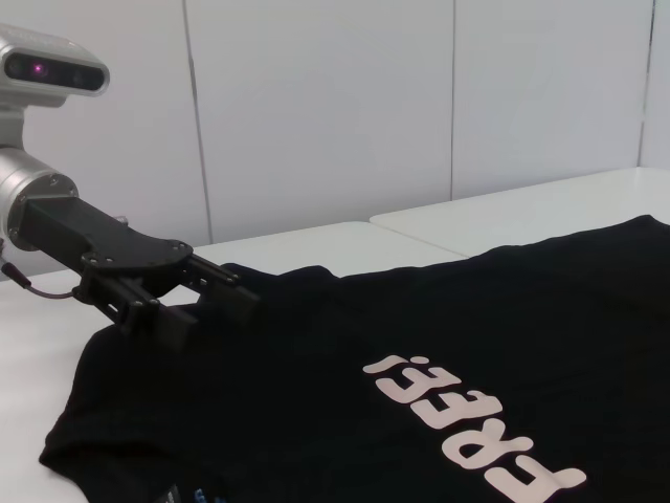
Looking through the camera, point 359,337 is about 502 millimeters away.
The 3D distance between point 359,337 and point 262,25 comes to 500 millimeters.
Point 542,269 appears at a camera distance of 652 millimeters.
